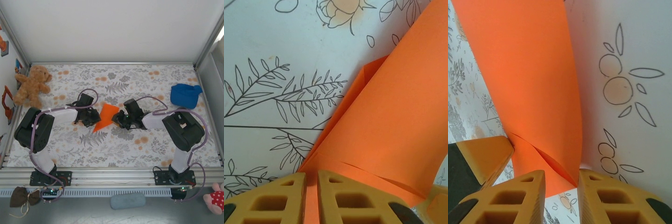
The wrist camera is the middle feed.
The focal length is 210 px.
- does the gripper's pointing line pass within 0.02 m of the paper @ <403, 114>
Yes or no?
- No
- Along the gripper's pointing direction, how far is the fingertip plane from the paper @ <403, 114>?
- 26 mm
